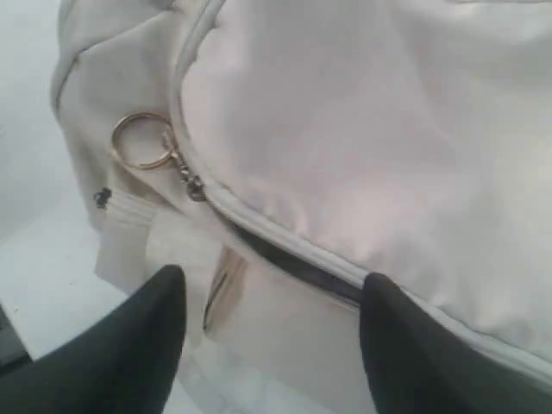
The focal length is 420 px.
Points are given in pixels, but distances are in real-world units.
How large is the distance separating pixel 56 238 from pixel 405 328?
1.166 feet

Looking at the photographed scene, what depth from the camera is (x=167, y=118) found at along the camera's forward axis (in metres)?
0.211

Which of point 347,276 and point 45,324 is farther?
point 45,324

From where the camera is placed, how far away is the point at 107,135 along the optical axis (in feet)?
0.699

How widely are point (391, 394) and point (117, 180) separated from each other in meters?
0.174

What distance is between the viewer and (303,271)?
0.204 metres

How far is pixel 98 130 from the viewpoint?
214mm

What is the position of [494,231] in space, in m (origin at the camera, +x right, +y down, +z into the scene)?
(0.124, 0.023, 0.242)

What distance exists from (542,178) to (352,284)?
6.02 inches

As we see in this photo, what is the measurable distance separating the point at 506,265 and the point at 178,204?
174mm

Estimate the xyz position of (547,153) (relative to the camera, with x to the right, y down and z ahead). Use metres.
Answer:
(0.168, -0.023, 0.266)

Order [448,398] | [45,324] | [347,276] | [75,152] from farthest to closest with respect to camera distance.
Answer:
[45,324]
[75,152]
[347,276]
[448,398]

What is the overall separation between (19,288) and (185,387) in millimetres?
164

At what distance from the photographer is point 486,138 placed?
0.886 feet

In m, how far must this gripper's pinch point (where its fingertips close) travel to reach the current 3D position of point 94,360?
0.057

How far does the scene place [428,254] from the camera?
21.9cm

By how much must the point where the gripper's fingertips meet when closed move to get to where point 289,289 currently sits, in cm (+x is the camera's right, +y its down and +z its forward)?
(0.8, 1.8, 9.2)

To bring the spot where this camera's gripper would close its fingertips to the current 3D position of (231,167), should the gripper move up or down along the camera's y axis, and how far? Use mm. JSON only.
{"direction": "up", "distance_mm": 42}

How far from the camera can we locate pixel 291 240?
18.9cm

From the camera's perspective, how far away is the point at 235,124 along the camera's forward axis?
0.209 m

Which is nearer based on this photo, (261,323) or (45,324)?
(261,323)

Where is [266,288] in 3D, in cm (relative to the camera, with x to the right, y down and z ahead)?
(-0.4, 5.0, 21.7)

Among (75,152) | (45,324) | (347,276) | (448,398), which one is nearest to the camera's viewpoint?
(448,398)

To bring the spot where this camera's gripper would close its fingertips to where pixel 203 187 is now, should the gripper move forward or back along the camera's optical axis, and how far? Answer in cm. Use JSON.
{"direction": "forward", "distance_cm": 7.3}

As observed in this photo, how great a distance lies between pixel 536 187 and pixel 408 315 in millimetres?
210

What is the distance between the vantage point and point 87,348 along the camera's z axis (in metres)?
0.075

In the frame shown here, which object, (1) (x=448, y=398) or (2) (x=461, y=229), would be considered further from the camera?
(2) (x=461, y=229)
